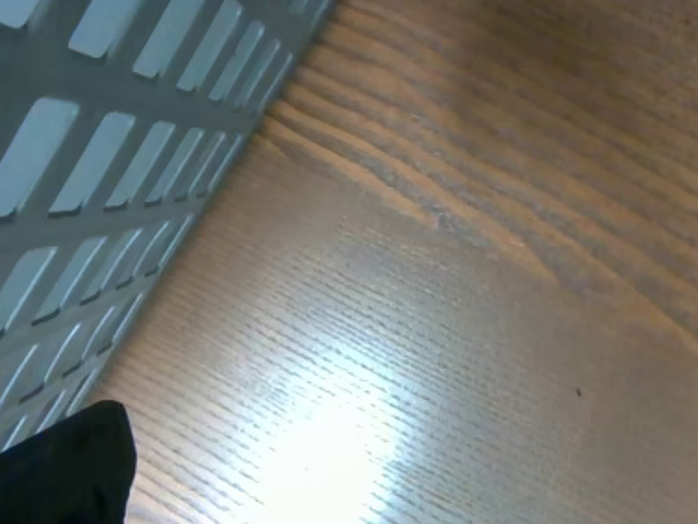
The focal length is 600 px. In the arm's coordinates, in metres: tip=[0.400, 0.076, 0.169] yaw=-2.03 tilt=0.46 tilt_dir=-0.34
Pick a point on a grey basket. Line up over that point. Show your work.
Grey basket: pixel (69, 28)
Going straight down, the gripper lands at: (438, 298)
Gap right in the picture ~ -0.060 m
Gap up in the picture ~ 0.067 m
Picture right, in the arm's axes = (cos(yaw), sin(yaw)) = (cos(-2.03), sin(-2.03)) = (-0.443, -0.896)
Picture up, in the arm's axes = (-sin(yaw), cos(yaw)) = (0.896, -0.443)
Move = gap right * picture right + gap up * picture up = -0.060 * (-0.443, -0.896) + 0.067 * (0.896, -0.443) = (0.087, 0.024) m
Target = tip + move = (0.400, 0.076) + (0.087, 0.024) = (0.487, 0.100) m
Length of the move = sqrt(0.087**2 + 0.024**2) = 0.090 m
Already lined up (within 0.02 m)? 0.090 >= 0.02, so no
